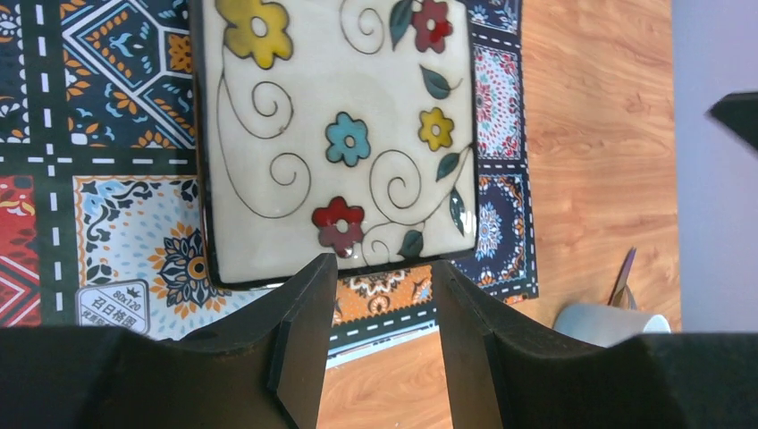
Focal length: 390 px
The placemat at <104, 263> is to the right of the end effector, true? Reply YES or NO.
NO
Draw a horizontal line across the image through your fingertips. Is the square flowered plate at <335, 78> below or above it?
In the image, the square flowered plate at <335, 78> is above the fingertips.
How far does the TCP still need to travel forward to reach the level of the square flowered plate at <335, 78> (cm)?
15.0 centimeters or so.
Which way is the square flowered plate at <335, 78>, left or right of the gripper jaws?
Easy: left.
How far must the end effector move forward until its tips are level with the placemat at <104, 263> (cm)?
Around 2.0 centimeters forward.
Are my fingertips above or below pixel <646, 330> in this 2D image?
In the 2D image, the fingertips are above pixel <646, 330>.
